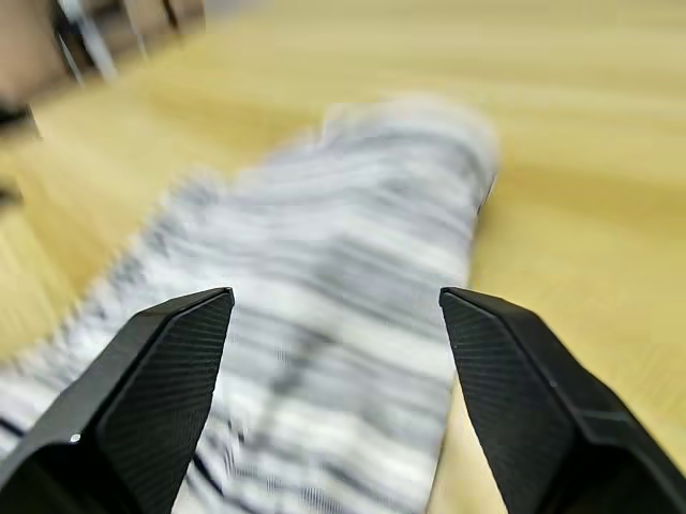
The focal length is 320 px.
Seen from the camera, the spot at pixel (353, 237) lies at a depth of 0.169 m.
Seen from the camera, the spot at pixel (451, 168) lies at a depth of 0.180 m.
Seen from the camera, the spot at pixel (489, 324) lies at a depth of 0.073 m.
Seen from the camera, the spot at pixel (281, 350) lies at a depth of 0.143 m.
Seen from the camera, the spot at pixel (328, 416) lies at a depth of 0.127 m.
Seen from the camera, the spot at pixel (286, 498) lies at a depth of 0.114 m.
